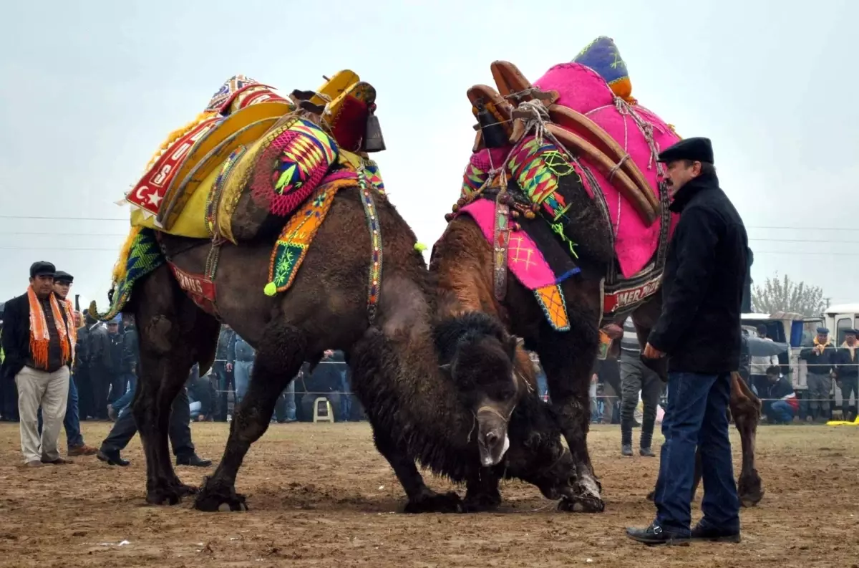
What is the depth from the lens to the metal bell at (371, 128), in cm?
917.2
